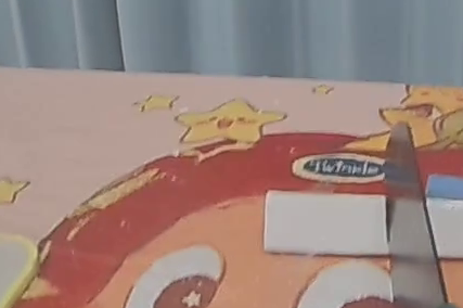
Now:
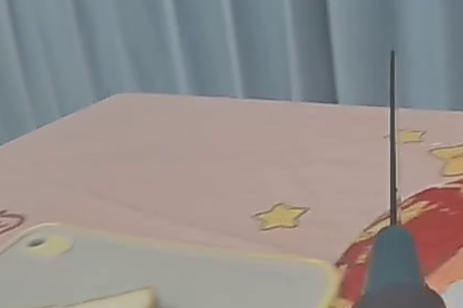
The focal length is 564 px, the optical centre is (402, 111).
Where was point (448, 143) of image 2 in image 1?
[197, 109]
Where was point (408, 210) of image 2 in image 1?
[134, 181]
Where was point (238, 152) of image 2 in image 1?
out of view
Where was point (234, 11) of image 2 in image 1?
out of view
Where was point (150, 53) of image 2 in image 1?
out of view
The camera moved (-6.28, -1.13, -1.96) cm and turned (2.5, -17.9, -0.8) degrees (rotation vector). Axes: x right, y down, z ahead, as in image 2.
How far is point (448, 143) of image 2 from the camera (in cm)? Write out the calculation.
Match in image 1: (197, 109)
Lens distortion: too large to triangulate
Depth by eye: about 48.4 cm
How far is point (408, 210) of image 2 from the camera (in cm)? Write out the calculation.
Match in image 1: (134, 181)
Lens distortion: too large to triangulate
Depth by eye: about 38.3 cm
